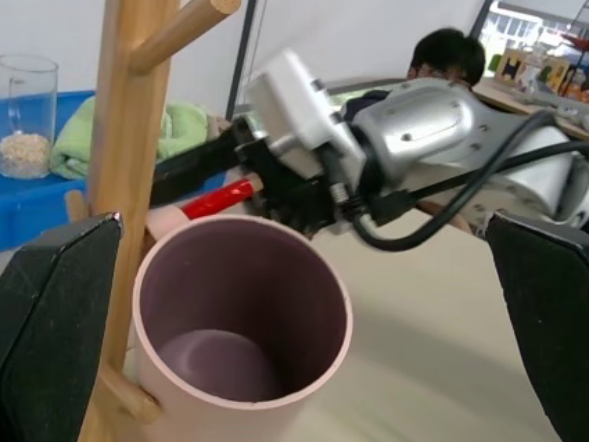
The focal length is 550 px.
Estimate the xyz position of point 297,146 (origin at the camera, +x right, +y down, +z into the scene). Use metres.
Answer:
(0.001, -0.037, 0.268)

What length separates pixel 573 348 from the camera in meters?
0.08

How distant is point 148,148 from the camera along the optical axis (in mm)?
198

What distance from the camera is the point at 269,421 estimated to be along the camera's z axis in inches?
7.89

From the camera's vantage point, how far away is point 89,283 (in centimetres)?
8.5

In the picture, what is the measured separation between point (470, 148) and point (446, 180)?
0.067 feet

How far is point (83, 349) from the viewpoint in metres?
0.08

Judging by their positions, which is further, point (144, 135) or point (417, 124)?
point (417, 124)

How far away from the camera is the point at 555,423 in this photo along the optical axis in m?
0.09

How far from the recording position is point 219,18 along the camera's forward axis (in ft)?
0.52

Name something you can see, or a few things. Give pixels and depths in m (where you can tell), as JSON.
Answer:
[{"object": "post", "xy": [133, 78], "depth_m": 0.183}, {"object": "mug", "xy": [240, 348], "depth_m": 0.278}, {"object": "person", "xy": [448, 57]}]

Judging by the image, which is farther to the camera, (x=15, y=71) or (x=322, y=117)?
(x=15, y=71)

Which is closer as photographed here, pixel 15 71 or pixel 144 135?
pixel 144 135

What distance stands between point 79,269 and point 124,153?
12.1 cm

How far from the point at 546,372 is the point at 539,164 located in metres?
0.24

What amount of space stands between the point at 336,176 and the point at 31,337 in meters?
0.22

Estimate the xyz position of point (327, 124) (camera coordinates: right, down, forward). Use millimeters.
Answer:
(16, -47, 263)

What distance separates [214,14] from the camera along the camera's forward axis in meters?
0.16
